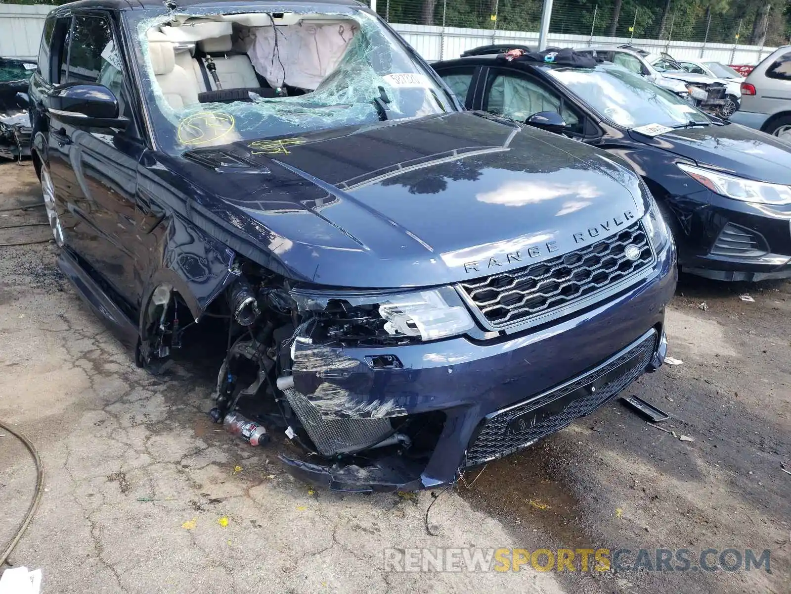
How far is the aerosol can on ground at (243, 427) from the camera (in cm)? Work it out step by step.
Opposite edges: (225, 416), (268, 442)
True span ≈ 22.4 cm
Apparent span = √((268 − 225)² + (442 − 416)²) = 50 px
Focal length ≈ 640 px
Distance from the camera = focal length × true span / apparent span = 640 × 22.4 / 50 = 286.7 cm
